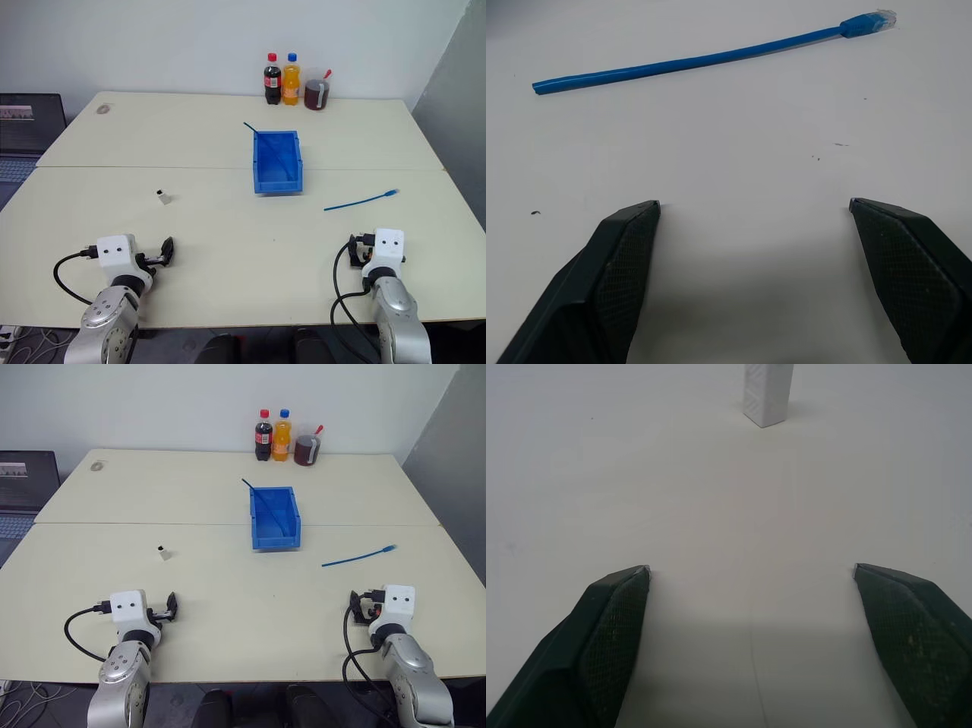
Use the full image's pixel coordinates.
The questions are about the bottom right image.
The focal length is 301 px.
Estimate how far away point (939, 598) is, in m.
0.067
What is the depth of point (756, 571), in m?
0.105
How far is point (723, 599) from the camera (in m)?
0.099
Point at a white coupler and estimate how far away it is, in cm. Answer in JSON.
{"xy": [767, 395], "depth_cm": 15.0}
